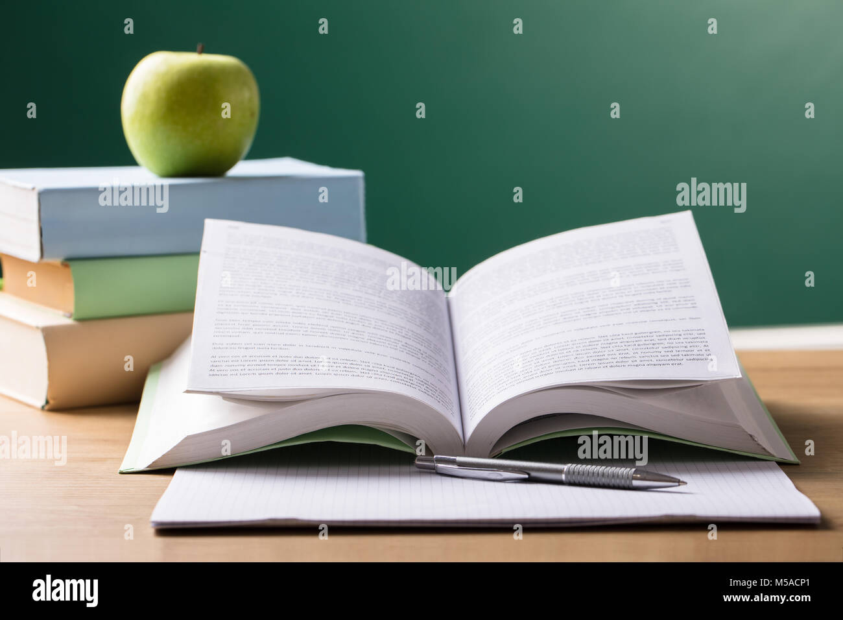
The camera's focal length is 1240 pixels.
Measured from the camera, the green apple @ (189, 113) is 78.2 centimeters away.
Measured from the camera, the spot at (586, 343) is 63.4 centimeters away.
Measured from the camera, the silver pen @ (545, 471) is 59.6 centimeters away.
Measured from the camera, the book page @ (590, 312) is 65.5 centimeters away.
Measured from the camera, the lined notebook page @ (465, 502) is 57.1 centimeters away.
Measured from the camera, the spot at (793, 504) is 56.3 centimeters away.
